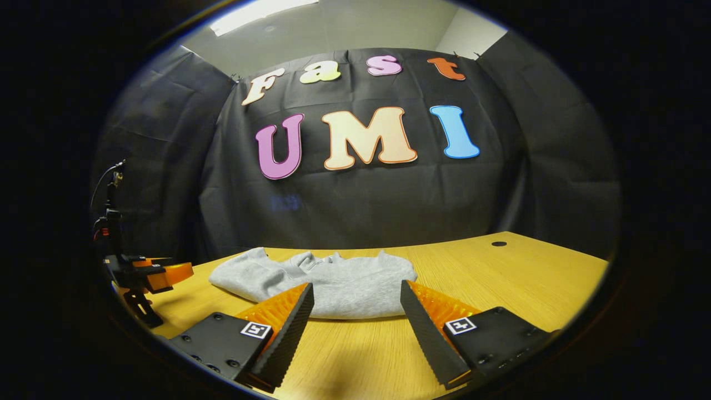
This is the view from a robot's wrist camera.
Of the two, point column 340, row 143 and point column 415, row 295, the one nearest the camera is point column 415, row 295.
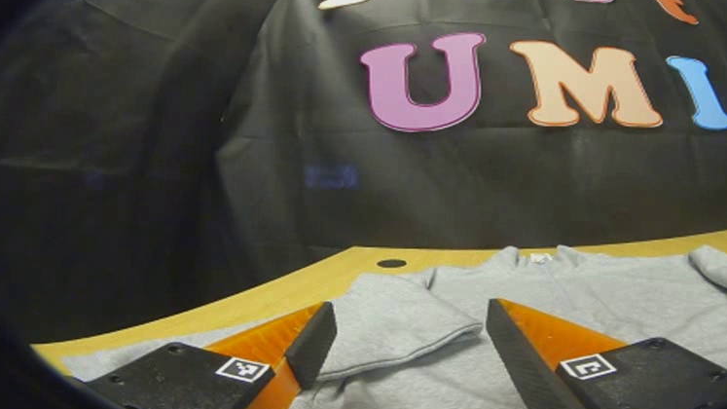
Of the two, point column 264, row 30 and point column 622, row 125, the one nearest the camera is point column 622, row 125.
